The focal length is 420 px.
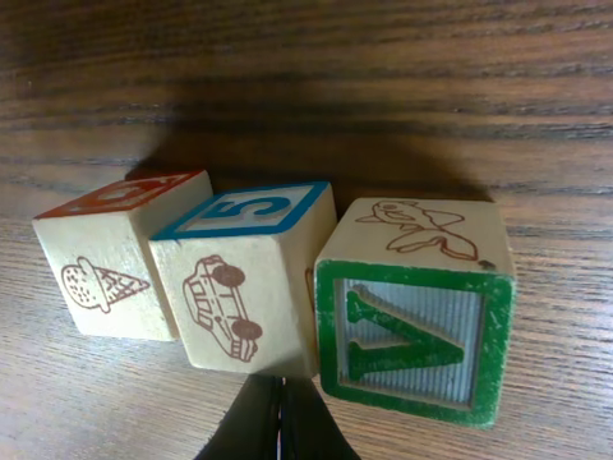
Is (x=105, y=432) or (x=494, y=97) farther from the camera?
(x=105, y=432)

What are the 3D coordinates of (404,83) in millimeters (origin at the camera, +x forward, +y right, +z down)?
(82, 19, -29)

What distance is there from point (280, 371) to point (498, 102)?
0.213 ft

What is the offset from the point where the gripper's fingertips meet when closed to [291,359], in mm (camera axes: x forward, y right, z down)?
(-17, 4, -10)

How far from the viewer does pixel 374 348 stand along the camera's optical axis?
72 millimetres

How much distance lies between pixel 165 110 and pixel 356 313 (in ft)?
0.22

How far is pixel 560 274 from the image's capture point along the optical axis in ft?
0.29

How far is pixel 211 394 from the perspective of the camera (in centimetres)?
13.7

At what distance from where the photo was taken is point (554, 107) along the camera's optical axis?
7.6 cm

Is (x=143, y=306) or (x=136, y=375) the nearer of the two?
(x=143, y=306)

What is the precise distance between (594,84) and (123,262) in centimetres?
9.2

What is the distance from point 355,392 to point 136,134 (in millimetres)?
82

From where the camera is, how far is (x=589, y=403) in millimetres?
97

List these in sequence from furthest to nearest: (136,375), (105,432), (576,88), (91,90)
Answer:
(105,432) → (136,375) → (91,90) → (576,88)

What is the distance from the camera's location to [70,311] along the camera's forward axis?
0.09m

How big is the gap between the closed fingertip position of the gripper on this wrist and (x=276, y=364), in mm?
17

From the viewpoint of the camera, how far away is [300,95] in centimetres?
8.9

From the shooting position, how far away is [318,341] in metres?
0.07

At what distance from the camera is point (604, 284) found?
0.282 ft

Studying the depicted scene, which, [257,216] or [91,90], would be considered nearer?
[257,216]

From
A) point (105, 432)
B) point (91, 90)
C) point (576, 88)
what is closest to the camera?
point (576, 88)

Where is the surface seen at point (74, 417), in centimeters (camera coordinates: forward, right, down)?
(17.3, -10.1, 8.2)

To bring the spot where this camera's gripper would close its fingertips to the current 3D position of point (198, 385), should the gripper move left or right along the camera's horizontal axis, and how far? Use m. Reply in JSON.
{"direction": "left", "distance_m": 0.030}

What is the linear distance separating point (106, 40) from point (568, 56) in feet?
0.32

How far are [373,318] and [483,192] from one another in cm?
3.7

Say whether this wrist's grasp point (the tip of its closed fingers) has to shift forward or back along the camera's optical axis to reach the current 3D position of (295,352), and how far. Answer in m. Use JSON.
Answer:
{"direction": "back", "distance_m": 0.018}

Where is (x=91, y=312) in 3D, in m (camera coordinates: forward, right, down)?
(0.092, -0.049, 0.019)
